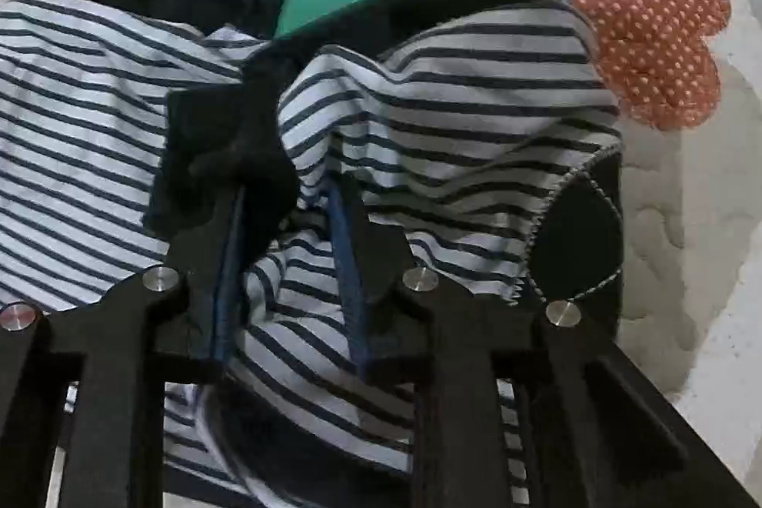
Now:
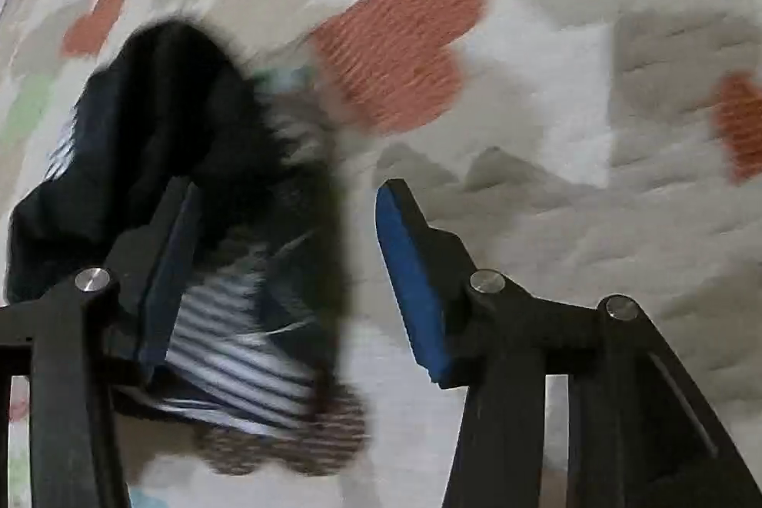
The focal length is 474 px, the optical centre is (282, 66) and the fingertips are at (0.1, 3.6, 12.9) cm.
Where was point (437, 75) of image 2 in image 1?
[700, 69]
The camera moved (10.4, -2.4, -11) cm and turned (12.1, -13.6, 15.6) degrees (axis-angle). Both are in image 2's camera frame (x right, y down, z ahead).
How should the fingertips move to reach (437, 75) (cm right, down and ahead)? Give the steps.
In image 1: (700, 69)
Lens distortion: too large to triangulate
Depth: about 19.5 cm
Right of the camera: about 6.6 cm
Down from the camera: about 0.4 cm
From the fingertips = (right, down, depth) - fingertips = (6.6, 0.4, 19.5) - (0.1, 3.6, 12.9) = (6.5, -3.2, 6.6) cm
Between the fingers? no
